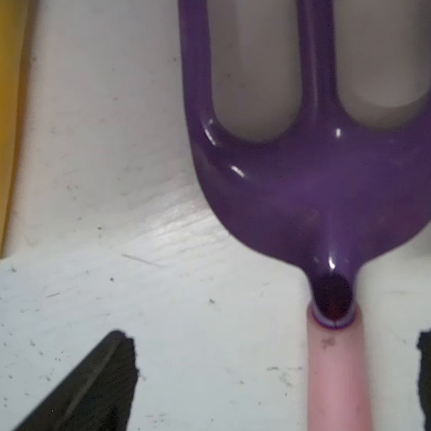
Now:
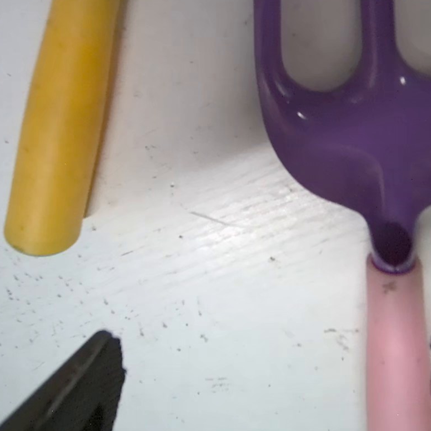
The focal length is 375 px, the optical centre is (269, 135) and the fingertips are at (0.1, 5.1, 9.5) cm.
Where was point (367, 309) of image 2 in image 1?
[309, 357]
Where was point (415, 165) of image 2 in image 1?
[357, 220]
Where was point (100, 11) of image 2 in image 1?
out of view
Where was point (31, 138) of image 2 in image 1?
out of view
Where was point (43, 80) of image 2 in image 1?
out of view
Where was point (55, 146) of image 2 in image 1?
out of view
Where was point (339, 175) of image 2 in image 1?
[278, 230]
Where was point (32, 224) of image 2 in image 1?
out of view
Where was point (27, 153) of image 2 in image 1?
out of view
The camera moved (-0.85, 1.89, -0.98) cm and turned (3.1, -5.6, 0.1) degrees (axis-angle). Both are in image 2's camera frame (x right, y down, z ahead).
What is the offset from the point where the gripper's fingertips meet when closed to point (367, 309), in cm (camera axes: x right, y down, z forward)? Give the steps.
In image 1: (309, 357)
Lens distortion: small
Corrected for the turn = (309, 357) rotated by (-3.1, 5.6, -0.1) degrees = (349, 389)
Disparity in y = 389 - 309 = 80 px
Pixels from centre = 389 - 135 = 254 px
Depth = (focal length * move down - pixels from centre * move ahead) / disparity = (375 * 1.89 - 254 * (-0.98)) / 80 = (708.75 - (-248.92)) / 80 = 957.67 / 80 = 12.0 cm
Right of the camera ≈ 3.1 cm
Down from the camera ≈ 5.2 cm
From the fingertips = (right, down, depth) - fingertips = (3.1, 5.2, 12.0) - (0.1, 5.1, 9.5) = (3.0, 0.1, 2.5) cm
Would closing now pinch that exact spot? no
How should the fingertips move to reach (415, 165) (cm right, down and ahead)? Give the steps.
In image 1: (357, 220)
Lens distortion: small
Corrected for the turn = (357, 220) rotated by (-3.1, 5.6, -0.1) degrees = (398, 244)
Disparity in y = 244 - 165 = 79 px
Pixels from centre = 244 - 135 = 109 px
Depth = (focal length * move down - pixels from centre * move ahead) / disparity = (375 * 1.89 - 109 * (-0.98)) / 79 = (708.75 - (-106.82)) / 79 = 815.57 / 79 = 10.3 cm
Right of the camera = (x - centre x) * depth / focal length = (415 - 269) * 10.3 / 375 = 4.0 cm
Down from the camera = (y - centre y) * depth / focal length = (165 - 135) * 10.3 / 375 = 0.8 cm
From the fingertips = (right, down, depth) - fingertips = (4.0, 0.8, 10.3) - (0.1, 5.1, 9.5) = (3.9, -4.3, 0.8) cm
Would closing now pinch that exact spot? no
